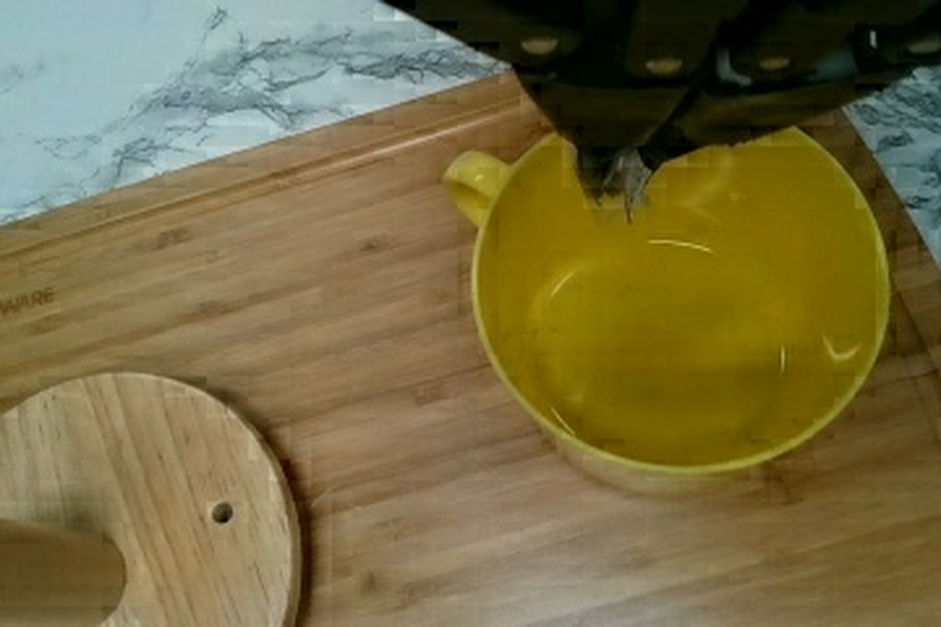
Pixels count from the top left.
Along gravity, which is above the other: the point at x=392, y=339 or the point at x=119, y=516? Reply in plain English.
It's the point at x=119, y=516.
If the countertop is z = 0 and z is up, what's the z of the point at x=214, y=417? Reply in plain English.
Its height is 0.041 m.
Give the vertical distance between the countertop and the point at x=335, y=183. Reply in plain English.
It's 0.018 m up.
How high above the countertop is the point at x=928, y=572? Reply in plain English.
Its height is 0.017 m.
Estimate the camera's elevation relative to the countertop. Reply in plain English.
It's 0.299 m up.
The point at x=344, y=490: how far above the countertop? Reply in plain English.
It's 0.018 m up.
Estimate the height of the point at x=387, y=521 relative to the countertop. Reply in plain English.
Its height is 0.018 m.
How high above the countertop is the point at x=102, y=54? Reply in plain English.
It's 0.000 m up.
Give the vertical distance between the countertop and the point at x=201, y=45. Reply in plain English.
It's 0.000 m up.
